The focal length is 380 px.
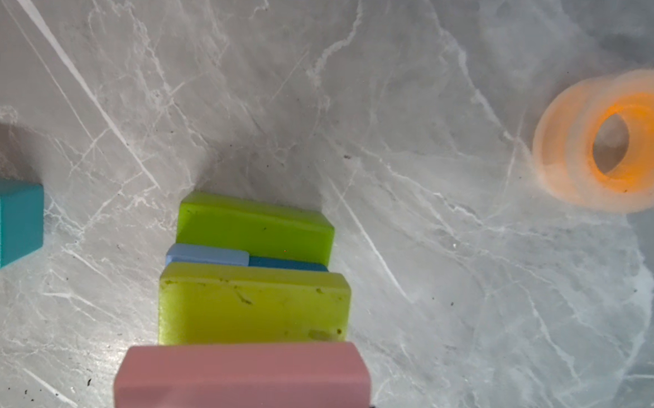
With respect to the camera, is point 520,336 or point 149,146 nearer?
point 149,146

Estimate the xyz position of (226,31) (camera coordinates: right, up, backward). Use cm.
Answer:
(-4.4, 6.9, -15.6)

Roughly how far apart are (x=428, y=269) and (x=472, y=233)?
0.03 meters

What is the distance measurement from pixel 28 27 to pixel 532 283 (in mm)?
251

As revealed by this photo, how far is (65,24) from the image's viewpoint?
0.14 meters

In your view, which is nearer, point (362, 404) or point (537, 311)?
point (362, 404)

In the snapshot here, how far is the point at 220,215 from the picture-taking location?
0.14 m

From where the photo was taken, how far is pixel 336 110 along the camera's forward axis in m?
0.17

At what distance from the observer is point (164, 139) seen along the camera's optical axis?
15.8cm

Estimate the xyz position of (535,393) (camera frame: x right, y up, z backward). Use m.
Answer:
(0.099, -0.089, -0.211)

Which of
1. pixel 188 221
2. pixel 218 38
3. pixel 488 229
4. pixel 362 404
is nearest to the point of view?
pixel 362 404

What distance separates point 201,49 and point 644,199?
18.8 centimetres

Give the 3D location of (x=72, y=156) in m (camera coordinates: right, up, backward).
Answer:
(-0.115, 0.021, -0.151)

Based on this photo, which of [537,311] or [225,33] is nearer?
[225,33]

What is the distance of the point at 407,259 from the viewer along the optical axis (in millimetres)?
187

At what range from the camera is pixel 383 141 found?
17.6 cm

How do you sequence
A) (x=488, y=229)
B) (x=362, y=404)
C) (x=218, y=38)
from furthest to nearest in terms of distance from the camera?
(x=488, y=229) > (x=218, y=38) > (x=362, y=404)

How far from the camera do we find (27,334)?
0.520 feet

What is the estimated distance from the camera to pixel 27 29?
14.0 centimetres

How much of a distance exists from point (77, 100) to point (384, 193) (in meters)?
0.14

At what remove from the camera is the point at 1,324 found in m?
0.15

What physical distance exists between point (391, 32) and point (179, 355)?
14.5 centimetres

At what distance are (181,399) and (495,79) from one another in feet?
0.56
